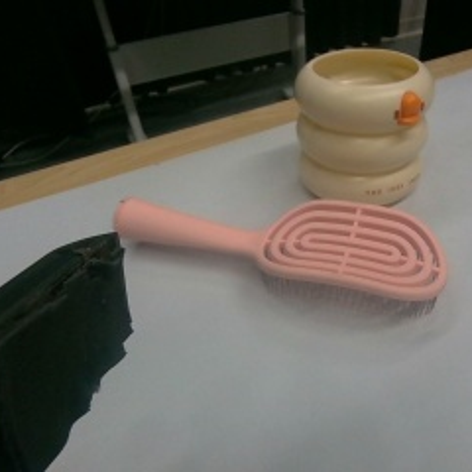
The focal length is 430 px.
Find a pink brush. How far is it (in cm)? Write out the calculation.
Pixel: (358, 250)
Opposite edges: (116, 209), (445, 269)
Size in the image = √((445 - 116)² + (269 - 209)²) = 334 px
Actual size ≈ 21.9 cm
Distance from the camera = focal length × actual size / size in the image = 430 × 21.9 / 334 = 28.2 cm
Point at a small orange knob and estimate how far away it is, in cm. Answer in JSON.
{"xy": [408, 113], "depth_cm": 28.4}
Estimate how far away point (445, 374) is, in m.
0.228
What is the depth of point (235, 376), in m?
0.232
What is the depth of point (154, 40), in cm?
157.3
